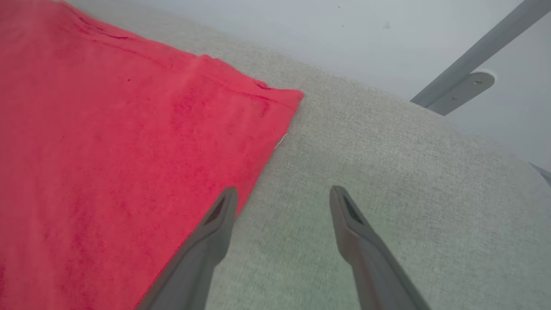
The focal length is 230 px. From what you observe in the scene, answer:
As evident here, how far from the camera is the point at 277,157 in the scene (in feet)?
0.665

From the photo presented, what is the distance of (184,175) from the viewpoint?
194mm

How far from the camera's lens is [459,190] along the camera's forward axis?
0.215 meters

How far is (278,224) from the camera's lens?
18.6cm

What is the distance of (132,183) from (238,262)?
10.9 cm

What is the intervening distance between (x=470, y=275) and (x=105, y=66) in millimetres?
403

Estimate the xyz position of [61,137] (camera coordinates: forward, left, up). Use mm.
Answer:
(196, 190, 16)

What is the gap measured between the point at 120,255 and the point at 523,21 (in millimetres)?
463

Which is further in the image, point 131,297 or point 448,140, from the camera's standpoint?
point 448,140

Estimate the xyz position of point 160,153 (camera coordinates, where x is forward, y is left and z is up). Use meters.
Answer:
(0.199, 0.101, 0.002)

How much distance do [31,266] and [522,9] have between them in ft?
1.685

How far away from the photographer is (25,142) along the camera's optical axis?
189 mm

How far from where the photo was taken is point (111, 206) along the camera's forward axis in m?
0.179

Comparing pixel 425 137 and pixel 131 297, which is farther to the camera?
pixel 425 137

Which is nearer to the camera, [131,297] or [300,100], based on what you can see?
[131,297]

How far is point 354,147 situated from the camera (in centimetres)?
21.3

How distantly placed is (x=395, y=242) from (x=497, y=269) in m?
0.113

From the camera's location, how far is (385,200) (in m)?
0.203

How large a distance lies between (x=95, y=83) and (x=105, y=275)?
0.176 meters

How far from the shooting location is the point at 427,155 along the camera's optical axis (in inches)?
8.65

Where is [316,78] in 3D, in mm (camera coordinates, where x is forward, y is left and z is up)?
(234, -42, 79)
